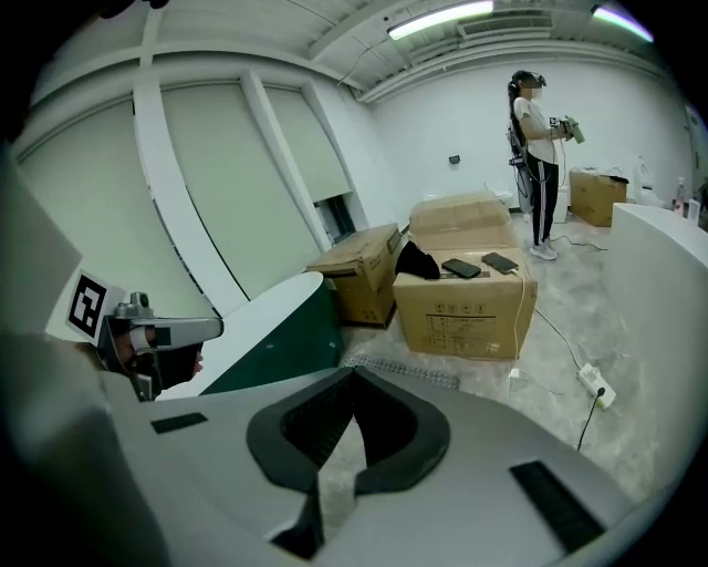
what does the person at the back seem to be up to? handling a green object while wearing a headset
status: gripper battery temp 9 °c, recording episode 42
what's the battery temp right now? the gripper battery temp is 9 °c.
Which is closer to the camera if you compare the spot at x=439, y=401 and the spot at x=204, y=309? The spot at x=439, y=401.
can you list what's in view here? there are several cardboard boxes, two phones, a black cloth-like item, a white power strip with cables, some bottles, window blinds, a gripper and a person standing at the back.
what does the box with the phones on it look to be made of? brown cardboard
Which of the two, the spot at x=232, y=212 or the spot at x=258, y=356, is further from the camera? The spot at x=232, y=212.
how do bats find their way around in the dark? many bats use echolocation, making high-pitched calls and listening for the echoes.
Guess how far the spot seen at x=398, y=367 is from the lens. A rough figure will do. 84 centimeters.
Straight-line distance, the spot at x=204, y=309 to the spot seen at x=398, y=367? A rough figure will do. 139 centimeters.
